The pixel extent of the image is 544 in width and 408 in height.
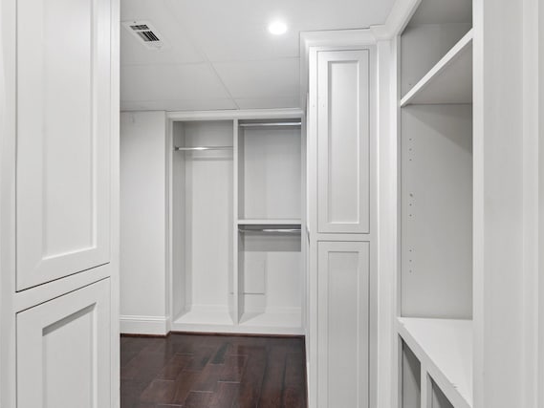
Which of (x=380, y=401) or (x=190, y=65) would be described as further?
(x=190, y=65)

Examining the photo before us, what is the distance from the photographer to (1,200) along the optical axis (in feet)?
2.30

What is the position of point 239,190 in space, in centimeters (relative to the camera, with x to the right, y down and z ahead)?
(-35, -14, 365)

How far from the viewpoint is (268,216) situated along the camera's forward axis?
3.90 meters

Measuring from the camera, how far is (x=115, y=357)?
3.74 ft

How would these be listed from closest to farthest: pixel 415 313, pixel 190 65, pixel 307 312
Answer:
pixel 415 313
pixel 190 65
pixel 307 312

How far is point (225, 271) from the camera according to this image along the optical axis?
395 centimetres

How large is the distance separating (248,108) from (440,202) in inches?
91.6

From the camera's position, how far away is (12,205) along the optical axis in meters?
0.73

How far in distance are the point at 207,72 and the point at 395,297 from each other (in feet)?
6.39

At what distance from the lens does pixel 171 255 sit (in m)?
3.64

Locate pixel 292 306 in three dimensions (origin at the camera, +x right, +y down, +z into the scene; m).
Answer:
(0.23, 1.18, 3.88)

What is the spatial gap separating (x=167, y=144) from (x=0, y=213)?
304cm

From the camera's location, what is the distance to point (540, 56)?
788 millimetres

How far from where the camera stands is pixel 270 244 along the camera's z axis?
153 inches

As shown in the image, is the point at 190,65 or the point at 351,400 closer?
the point at 351,400

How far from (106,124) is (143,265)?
2763mm

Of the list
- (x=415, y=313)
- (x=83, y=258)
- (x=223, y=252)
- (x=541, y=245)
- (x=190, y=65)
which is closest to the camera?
(x=541, y=245)

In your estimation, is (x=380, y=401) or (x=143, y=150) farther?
(x=143, y=150)

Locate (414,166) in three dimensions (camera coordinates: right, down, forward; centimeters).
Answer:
(71, -19, 166)

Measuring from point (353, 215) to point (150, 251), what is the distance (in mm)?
2425

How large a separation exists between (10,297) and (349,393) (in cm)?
178

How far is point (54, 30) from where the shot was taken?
857 millimetres
